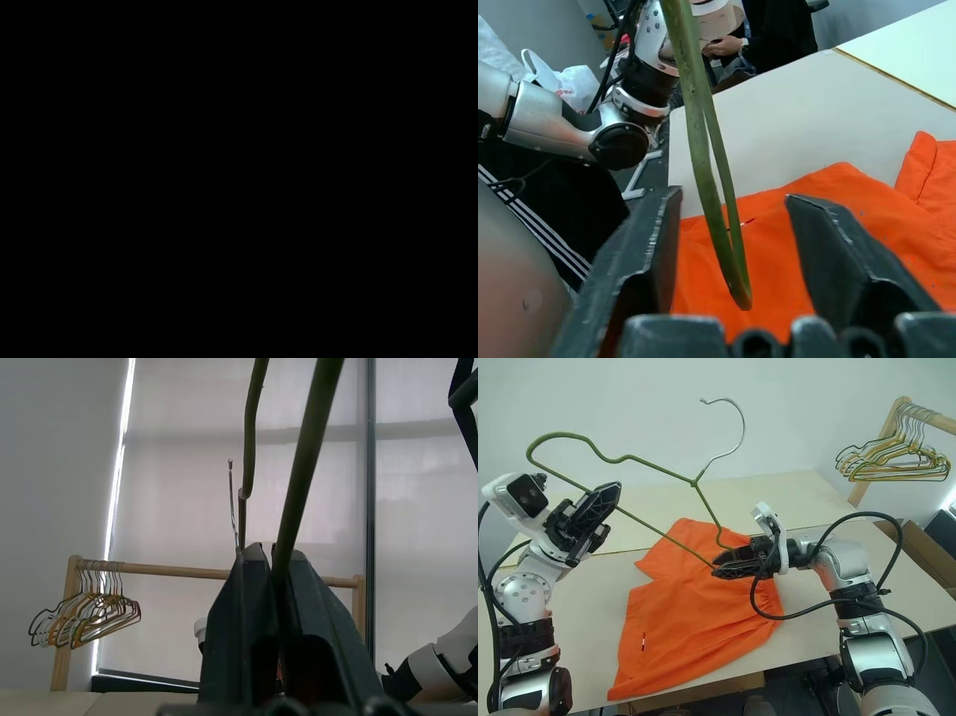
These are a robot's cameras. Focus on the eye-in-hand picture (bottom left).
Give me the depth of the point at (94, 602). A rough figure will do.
79 centimetres.
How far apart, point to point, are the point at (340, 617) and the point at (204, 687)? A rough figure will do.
Around 3 centimetres, point to point.
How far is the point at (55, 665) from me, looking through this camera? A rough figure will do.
Approximately 77 centimetres.
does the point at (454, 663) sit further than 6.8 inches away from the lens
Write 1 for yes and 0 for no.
1
